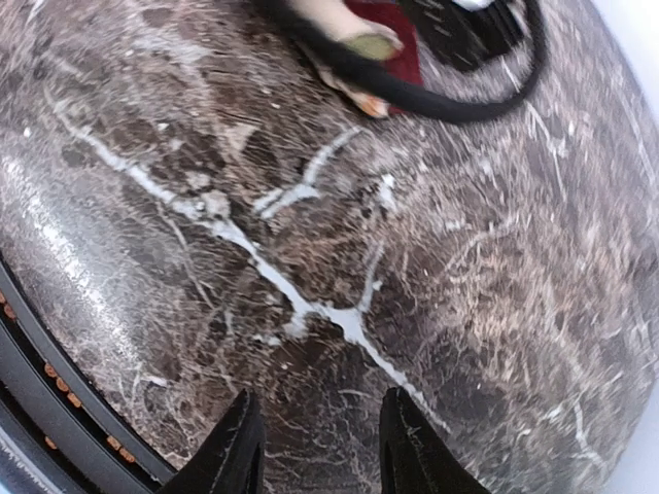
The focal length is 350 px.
Could you estimate how far the spot at column 215, row 151 is from the camera (m)? 0.153
Tell me which of the spot at column 527, row 170 and the spot at column 243, row 167 is more distant from the lens. spot at column 527, row 170
Please tell me the depth of the spot at column 347, row 242 as seen from the camera. Use m. 0.170
Between the spot at column 607, row 342 and the spot at column 347, row 237, which is further from where the shot was taken? spot at column 607, row 342
So how far away from us is the spot at column 471, row 256 in this picture (m)? 0.195
